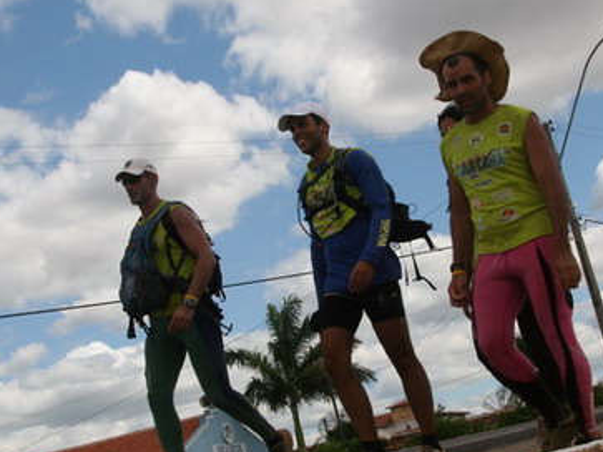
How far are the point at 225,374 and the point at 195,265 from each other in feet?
2.18

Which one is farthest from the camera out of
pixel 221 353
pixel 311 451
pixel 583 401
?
pixel 311 451

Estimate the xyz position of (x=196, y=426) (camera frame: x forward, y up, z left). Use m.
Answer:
(45.19, -9.22, 4.81)

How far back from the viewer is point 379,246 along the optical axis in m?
4.88

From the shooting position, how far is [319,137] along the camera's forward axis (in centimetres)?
535

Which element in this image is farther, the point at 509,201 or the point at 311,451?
the point at 311,451

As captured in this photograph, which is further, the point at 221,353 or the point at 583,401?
the point at 221,353

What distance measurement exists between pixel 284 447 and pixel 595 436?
2.03 m

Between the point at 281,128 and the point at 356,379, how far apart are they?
1.43m

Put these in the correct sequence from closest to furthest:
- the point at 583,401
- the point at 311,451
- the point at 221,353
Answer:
the point at 583,401, the point at 221,353, the point at 311,451

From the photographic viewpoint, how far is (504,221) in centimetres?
454

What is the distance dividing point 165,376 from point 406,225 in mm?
1748

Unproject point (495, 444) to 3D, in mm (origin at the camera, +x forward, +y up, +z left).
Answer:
(6364, -1430, -1272)

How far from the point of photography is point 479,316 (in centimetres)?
454

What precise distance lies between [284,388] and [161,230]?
41.3 m

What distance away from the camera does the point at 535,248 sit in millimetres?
4452

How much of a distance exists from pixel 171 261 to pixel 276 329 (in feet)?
137

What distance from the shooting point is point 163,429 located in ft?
19.2

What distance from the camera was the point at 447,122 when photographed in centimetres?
561

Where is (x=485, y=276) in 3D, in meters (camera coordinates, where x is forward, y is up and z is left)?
(4.55, -0.24, -0.86)

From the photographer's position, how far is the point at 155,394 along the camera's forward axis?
19.2ft

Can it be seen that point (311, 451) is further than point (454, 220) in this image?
Yes

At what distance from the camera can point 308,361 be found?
4673cm
